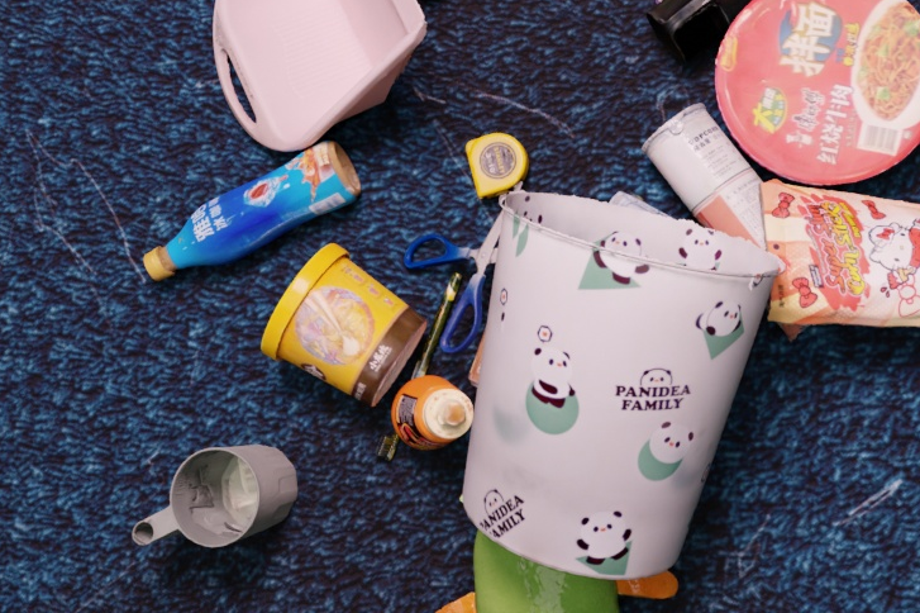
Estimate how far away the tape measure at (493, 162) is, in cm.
110.3
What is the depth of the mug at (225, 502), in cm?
105.5
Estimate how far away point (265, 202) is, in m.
1.09
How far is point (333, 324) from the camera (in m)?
1.00
